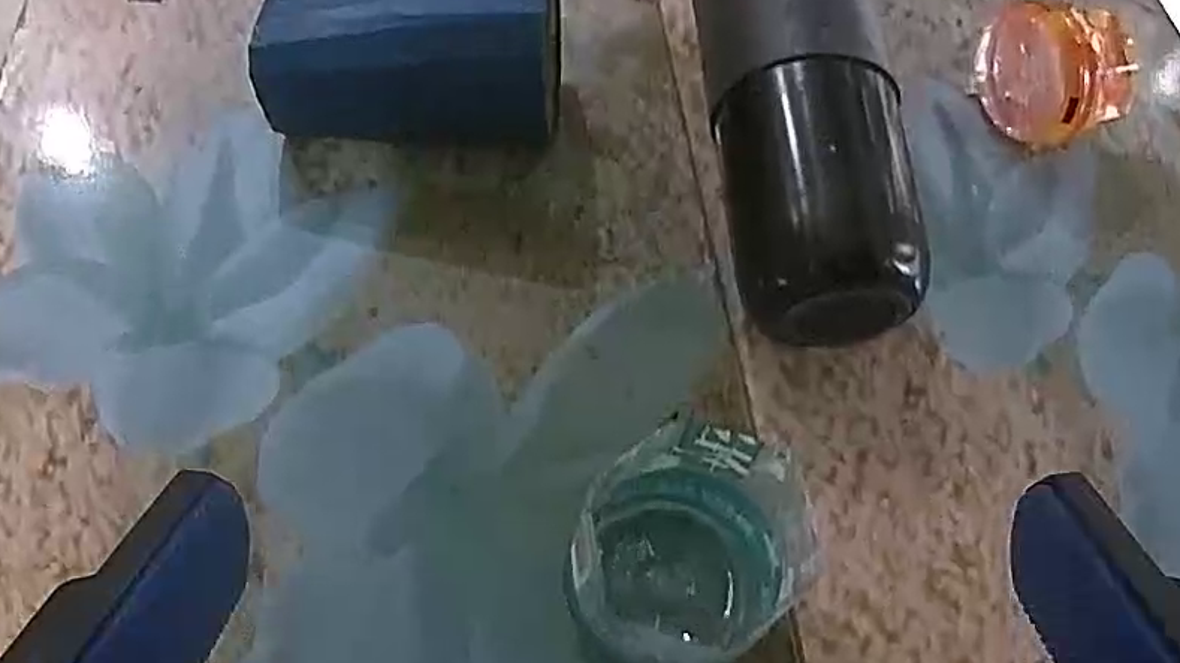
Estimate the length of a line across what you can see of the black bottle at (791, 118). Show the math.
Physical span: about 7.0 cm
Edge pixels: (713, 132), (899, 101)
Apparent span = sqrt((899 - 713)^2 + (132 - 101)^2) = 189 px
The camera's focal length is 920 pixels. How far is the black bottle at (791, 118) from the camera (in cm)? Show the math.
Distance from the camera = focal length * physical span / apparent span = 920 * 7.0 / 189 = 34.1 cm
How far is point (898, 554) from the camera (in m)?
0.301
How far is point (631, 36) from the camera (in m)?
0.419
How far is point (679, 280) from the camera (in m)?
0.352
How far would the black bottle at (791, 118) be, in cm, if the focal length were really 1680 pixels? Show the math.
Distance from the camera = focal length * physical span / apparent span = 1680 * 7.0 / 189 = 62.2 cm
